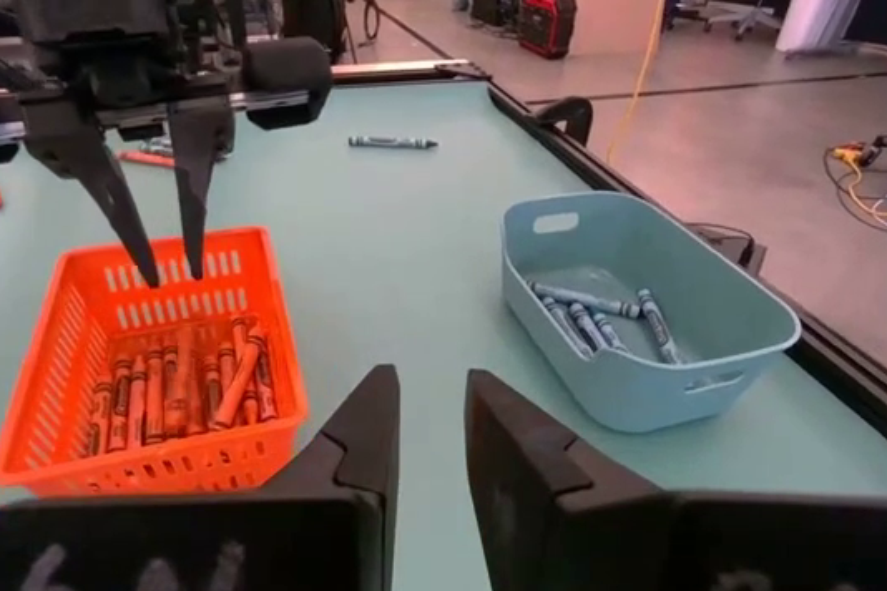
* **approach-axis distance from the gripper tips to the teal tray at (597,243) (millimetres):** 259
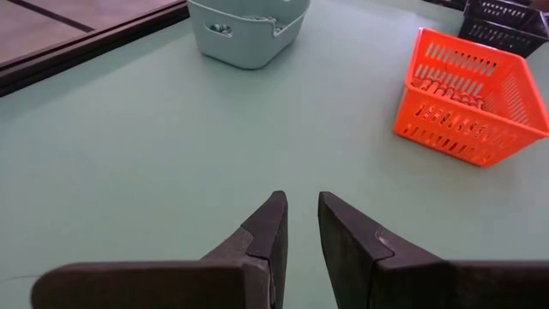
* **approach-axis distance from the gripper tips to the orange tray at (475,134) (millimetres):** 131
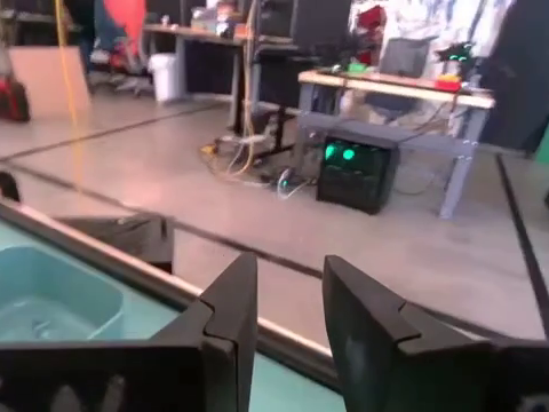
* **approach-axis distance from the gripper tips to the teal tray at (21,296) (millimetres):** 208
